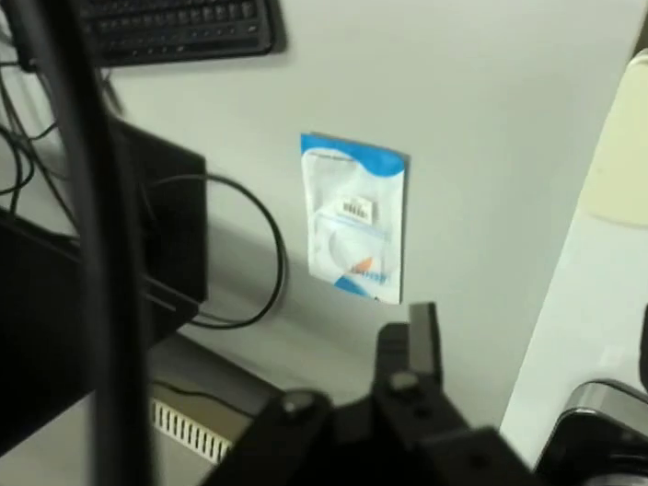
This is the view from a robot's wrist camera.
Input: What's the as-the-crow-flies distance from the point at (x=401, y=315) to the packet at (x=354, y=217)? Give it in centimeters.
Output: 13.5 centimeters
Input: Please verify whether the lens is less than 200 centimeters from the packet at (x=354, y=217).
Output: yes
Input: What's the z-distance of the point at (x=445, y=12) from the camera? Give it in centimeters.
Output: 62.8 centimeters
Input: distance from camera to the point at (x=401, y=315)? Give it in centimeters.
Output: 83.0 centimeters
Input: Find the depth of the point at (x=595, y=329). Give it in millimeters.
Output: 523 millimeters
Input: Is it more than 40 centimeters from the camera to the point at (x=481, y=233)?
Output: yes
